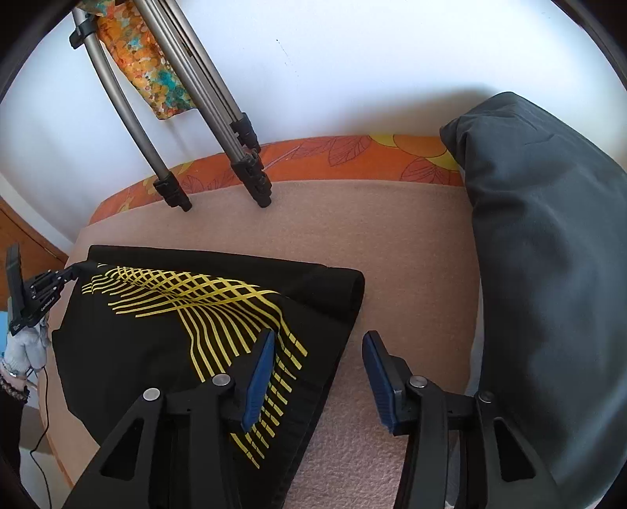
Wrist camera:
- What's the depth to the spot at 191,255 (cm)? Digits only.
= 19.1
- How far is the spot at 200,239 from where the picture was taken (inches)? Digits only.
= 8.4
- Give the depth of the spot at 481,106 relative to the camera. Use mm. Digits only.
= 117
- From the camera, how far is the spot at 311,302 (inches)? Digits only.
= 5.5
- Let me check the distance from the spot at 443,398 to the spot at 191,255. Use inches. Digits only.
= 8.1
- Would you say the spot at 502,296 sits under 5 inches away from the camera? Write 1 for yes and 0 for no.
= 1
